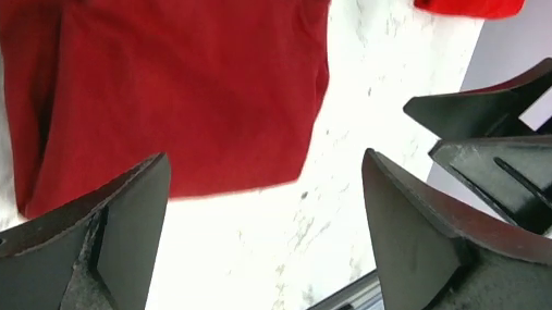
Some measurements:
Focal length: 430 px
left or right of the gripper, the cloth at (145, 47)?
Left.
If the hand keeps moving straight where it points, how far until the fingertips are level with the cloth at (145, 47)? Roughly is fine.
Approximately 108 millimeters.
